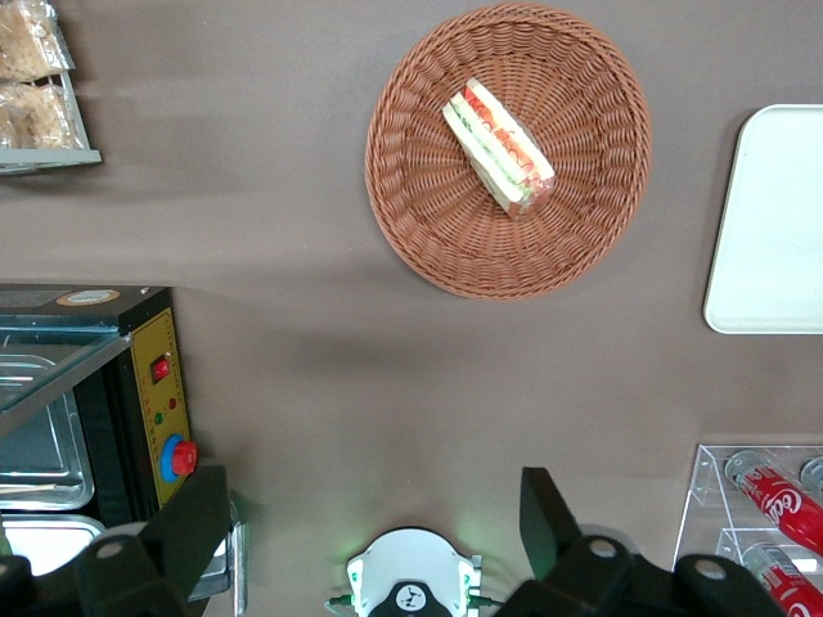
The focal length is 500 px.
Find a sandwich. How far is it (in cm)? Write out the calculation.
Location: (499, 145)
Opposite edges: (472, 165), (521, 127)
Apparent size = sqrt((521 - 472)^2 + (165 - 127)^2) = 62 px
Physical size: about 5.6 cm
Distance from the camera = focal length * physical size / apparent size = 500 * 5.6 / 62 = 45.2 cm
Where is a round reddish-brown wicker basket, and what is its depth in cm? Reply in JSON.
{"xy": [425, 219], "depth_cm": 57.2}
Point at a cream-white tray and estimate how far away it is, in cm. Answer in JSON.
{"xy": [772, 219], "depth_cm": 58.3}
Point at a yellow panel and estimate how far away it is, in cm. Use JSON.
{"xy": [162, 397], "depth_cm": 59.0}
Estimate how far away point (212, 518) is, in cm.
13.9
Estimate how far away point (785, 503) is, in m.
0.60
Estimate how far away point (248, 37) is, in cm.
52.5
